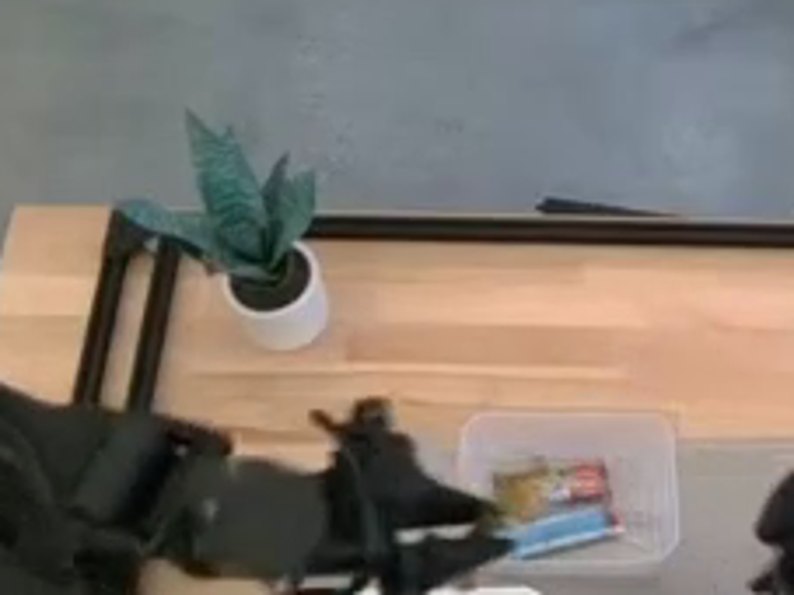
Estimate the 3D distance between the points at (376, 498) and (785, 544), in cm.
26.4
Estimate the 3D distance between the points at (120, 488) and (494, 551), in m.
0.237
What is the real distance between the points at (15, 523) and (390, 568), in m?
0.373
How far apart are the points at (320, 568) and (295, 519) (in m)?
0.095
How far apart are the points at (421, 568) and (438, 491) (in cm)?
6.6
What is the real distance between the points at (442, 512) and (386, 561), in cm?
6.3
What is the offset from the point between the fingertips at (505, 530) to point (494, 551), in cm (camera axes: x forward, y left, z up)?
-1.8, 0.6, -1.2
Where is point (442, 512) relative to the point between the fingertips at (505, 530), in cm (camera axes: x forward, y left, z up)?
-0.8, 4.2, 1.3
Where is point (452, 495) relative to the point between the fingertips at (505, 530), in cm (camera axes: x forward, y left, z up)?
-1.4, 3.4, 2.5
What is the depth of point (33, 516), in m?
0.895
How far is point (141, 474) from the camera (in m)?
0.637
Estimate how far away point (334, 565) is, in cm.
68.3
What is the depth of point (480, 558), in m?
0.735
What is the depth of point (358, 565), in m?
0.690
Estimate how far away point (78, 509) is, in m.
0.630
